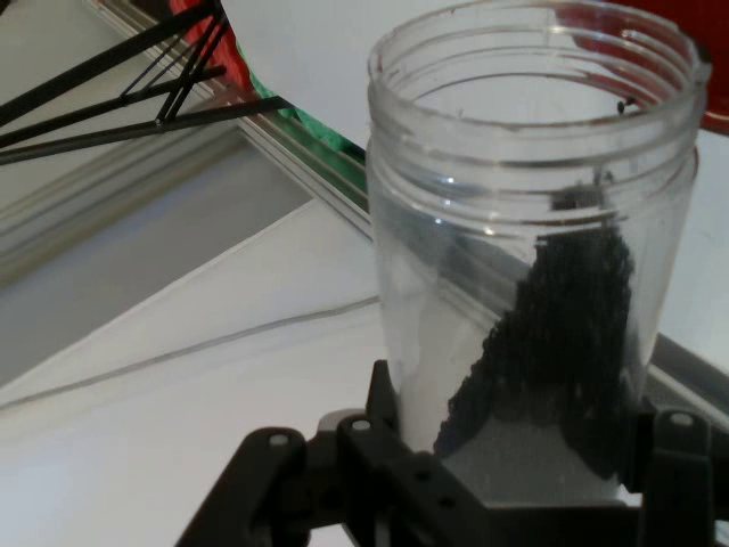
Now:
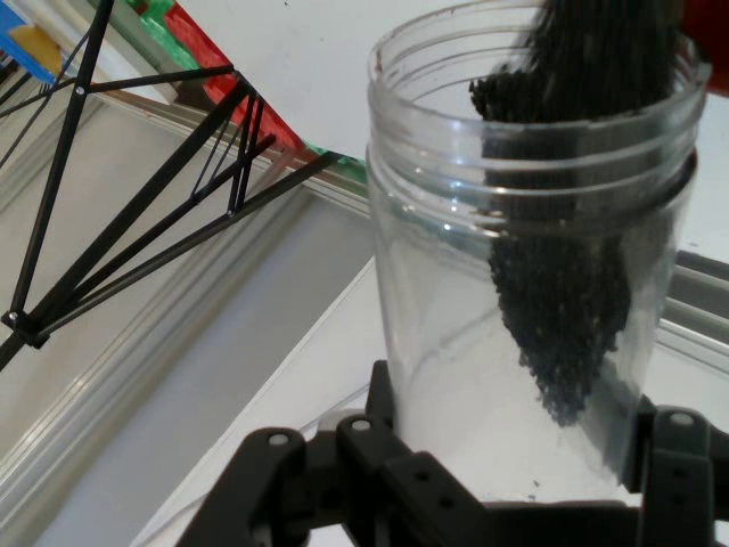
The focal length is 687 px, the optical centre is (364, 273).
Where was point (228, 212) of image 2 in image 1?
[156, 121]
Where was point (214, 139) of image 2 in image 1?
[159, 51]
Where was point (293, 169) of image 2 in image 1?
[233, 106]
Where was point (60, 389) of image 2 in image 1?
out of view
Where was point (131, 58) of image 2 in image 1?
out of view
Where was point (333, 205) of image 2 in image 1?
[261, 155]
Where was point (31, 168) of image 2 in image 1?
out of view
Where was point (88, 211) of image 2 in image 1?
[2, 80]
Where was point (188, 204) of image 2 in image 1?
[116, 102]
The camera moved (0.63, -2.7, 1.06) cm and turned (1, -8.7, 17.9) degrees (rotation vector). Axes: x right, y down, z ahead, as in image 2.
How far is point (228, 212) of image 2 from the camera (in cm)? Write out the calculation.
In image 1: (156, 121)
Lens distortion: small
Without the rotation = (156, 121) rotated by (-1, 8.7, -17.9) degrees = (232, 191)
Disparity in y = 191 - 212 = -21 px
Pixels from centre = 191 - 273 = -82 px
Depth = (focal length * move down - pixels from centre * move ahead) / disparity = (687 * (-2.7) - (-82) * 1.06) / (-21) = (-1854.9 - (-86.92)) / (-21) = -1767.98 / (-21) = 84.2 cm
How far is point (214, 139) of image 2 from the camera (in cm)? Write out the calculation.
In image 1: (159, 51)
Lens distortion: small
Without the rotation = (159, 51) rotated by (-1, 8.7, -17.9) degrees = (214, 127)
Disparity in y = 127 - 139 = -12 px
Pixels from centre = 127 - 273 = -146 px
Depth = (focal length * move down - pixels from centre * move ahead) / disparity = (687 * (-2.7) - (-146) * 1.06) / (-12) = (-1854.9 - (-154.76)) / (-12) = -1700.14 / (-12) = 141.7 cm
